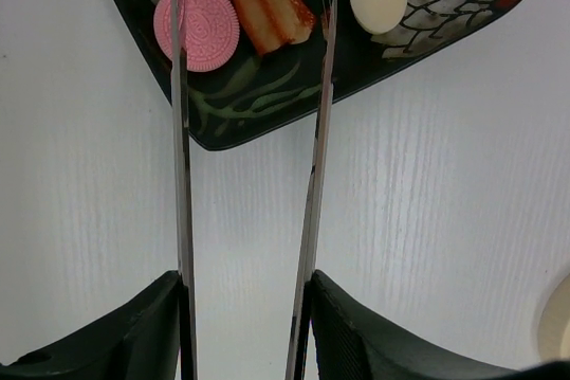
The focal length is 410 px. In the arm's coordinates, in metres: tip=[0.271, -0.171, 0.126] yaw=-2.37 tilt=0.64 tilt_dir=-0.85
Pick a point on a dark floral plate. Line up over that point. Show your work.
Dark floral plate: pixel (251, 96)
Where the gripper would land: (238, 217)
Error right in the image ≈ 0.007 m
Error up in the image ≈ 0.070 m
Image right, in the arm's axes = (cos(yaw), sin(yaw)) = (cos(-2.37), sin(-2.37)) = (-0.717, -0.697)
Image up, in the arm's axes = (-sin(yaw), cos(yaw)) = (0.697, -0.717)
Move = error right · image right + error up · image up = 0.007 · (-0.717, -0.697) + 0.070 · (0.697, -0.717) = (0.044, -0.055) m
Target = tip + move = (0.271, -0.171) + (0.044, -0.055) = (0.315, -0.226) m
Distance to move = √(0.044² + (-0.055)²) = 0.070 m
Lined up to begin with (within 0.02 m)? 0.070 ≥ 0.02, so no
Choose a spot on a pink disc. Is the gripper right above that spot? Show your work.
Pink disc: pixel (213, 30)
Where the gripper would land: (238, 217)
Error right in the image ≈ -0.013 m
Error up in the image ≈ 0.103 m
Image right, in the arm's axes = (cos(yaw), sin(yaw)) = (cos(-2.37), sin(-2.37)) = (-0.717, -0.697)
Image up, in the arm's axes = (-sin(yaw), cos(yaw)) = (0.697, -0.717)
Move = error right · image right + error up · image up = -0.013 · (-0.717, -0.697) + 0.103 · (0.697, -0.717) = (0.081, -0.065) m
Target = tip + move = (0.271, -0.171) + (0.081, -0.065) = (0.352, -0.236) m
Distance to move = √(0.081² + (-0.065)²) = 0.104 m
Lined up (within 0.02 m)? 0.104 ≥ 0.02, so no
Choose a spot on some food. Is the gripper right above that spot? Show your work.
Food: pixel (274, 17)
Where the gripper would land: (238, 217)
Error right in the image ≈ 0.018 m
Error up in the image ≈ 0.109 m
Image right, in the arm's axes = (cos(yaw), sin(yaw)) = (cos(-2.37), sin(-2.37)) = (-0.717, -0.697)
Image up, in the arm's axes = (-sin(yaw), cos(yaw)) = (0.697, -0.717)
Move = error right · image right + error up · image up = 0.018 · (-0.717, -0.697) + 0.109 · (0.697, -0.717) = (0.063, -0.091) m
Target = tip + move = (0.271, -0.171) + (0.063, -0.091) = (0.334, -0.262) m
Distance to move = √(0.063² + (-0.091)²) = 0.111 m
Lined up (within 0.02 m)? 0.111 ≥ 0.02, so no
